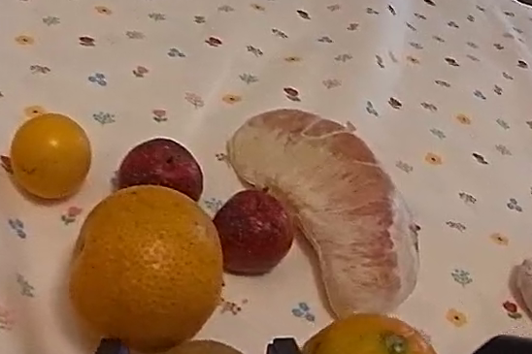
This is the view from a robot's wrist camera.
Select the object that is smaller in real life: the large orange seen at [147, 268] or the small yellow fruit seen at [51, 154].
The small yellow fruit.

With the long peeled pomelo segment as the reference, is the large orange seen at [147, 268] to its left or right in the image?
Left.

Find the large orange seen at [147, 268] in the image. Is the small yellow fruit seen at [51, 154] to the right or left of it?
Left.

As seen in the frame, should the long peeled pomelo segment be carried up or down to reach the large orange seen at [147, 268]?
Down.

